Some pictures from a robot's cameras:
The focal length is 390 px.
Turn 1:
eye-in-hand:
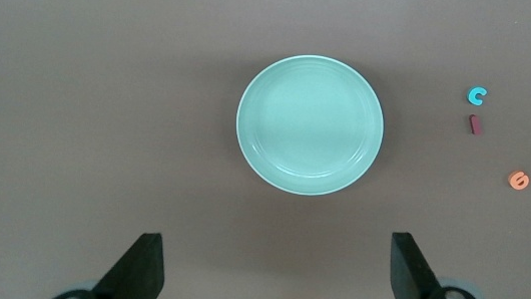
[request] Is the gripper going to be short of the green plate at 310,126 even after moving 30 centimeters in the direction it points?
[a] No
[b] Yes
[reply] [b] Yes
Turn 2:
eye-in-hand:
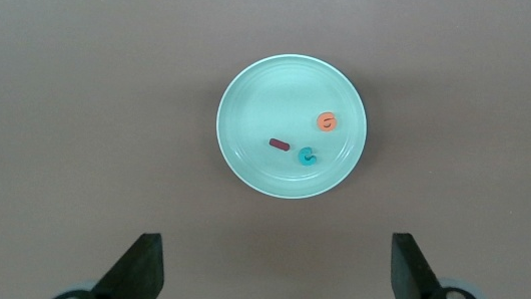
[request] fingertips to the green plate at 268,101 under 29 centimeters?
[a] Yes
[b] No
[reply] [b] No
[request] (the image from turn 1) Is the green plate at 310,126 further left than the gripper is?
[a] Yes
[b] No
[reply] [b] No
